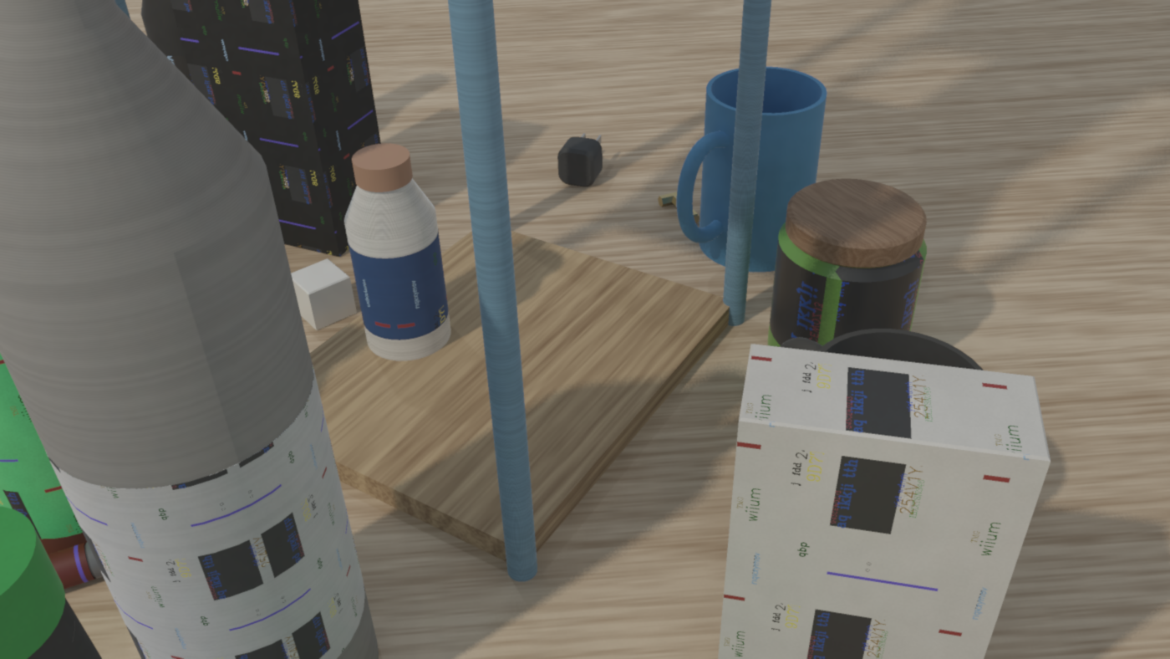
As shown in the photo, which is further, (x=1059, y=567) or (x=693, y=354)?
(x=693, y=354)

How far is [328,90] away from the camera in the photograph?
651 mm

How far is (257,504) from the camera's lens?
1.092 feet

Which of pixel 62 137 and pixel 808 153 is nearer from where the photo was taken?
pixel 62 137

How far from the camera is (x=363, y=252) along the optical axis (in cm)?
54.8

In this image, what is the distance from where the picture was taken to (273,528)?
343 mm

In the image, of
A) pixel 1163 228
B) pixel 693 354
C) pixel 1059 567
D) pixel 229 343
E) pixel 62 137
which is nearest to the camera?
pixel 62 137

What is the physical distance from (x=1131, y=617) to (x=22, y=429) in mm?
491

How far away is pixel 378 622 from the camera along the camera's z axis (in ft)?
1.506

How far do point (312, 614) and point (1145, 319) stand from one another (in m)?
0.519

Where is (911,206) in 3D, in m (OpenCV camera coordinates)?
(0.174, -0.066, 0.548)

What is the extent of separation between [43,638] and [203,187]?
0.129 meters

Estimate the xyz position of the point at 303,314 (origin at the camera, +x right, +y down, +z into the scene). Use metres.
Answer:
(-0.176, -0.009, 0.644)

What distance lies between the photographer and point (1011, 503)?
30.8 centimetres

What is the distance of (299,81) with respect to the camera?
2.064 feet

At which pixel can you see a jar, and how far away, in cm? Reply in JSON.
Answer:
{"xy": [846, 261], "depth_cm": 52.5}

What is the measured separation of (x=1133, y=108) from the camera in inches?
33.92

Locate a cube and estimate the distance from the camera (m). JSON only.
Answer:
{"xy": [323, 293], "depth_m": 0.627}

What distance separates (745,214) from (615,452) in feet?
0.515
